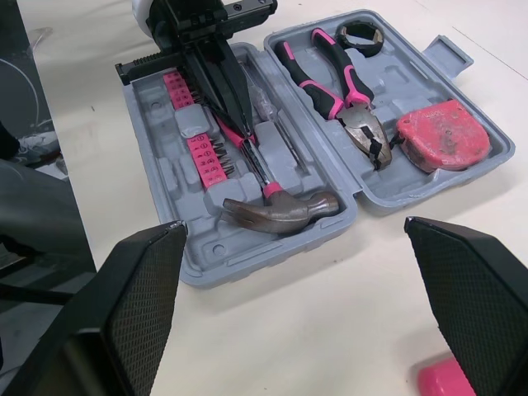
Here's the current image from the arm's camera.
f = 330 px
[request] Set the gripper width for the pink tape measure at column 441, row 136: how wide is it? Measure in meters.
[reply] about 0.060m
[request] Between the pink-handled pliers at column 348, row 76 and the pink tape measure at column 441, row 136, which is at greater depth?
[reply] the pink-handled pliers
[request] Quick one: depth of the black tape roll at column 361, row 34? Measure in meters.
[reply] about 0.310m
